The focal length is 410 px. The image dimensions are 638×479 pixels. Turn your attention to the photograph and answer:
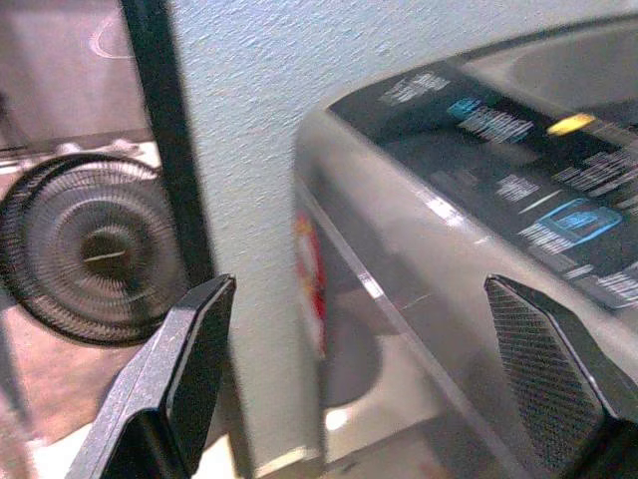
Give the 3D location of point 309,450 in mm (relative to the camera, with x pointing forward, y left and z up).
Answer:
(725, 18, -391)

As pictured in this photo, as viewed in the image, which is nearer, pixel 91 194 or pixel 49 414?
pixel 91 194

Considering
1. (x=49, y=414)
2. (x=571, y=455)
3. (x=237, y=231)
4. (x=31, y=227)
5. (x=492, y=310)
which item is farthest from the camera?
(x=49, y=414)

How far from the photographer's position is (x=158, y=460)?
70 mm

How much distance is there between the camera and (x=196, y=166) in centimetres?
39.4

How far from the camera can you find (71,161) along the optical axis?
1.987 ft

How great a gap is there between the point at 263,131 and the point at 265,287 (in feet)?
0.640

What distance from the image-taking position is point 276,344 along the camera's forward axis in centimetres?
55.7

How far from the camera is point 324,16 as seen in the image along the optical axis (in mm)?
360

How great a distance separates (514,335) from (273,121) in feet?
1.097

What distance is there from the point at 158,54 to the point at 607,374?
374mm

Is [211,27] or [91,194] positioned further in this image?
[91,194]

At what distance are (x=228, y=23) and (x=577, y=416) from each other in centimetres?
35.6

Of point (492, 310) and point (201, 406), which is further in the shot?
point (492, 310)

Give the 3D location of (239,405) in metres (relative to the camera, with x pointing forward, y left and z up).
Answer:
(0.616, 0.122, -0.264)

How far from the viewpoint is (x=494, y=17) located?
0.409m

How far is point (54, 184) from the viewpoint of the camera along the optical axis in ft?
1.981

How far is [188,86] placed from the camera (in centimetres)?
35.0

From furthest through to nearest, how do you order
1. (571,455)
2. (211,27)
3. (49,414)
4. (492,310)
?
(49,414) → (211,27) → (492,310) → (571,455)

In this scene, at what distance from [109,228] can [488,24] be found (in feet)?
1.905

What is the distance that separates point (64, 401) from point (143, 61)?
2.635 ft

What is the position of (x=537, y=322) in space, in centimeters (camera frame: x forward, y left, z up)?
(8.7, -4.7, -1.9)

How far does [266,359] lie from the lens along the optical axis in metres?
0.568
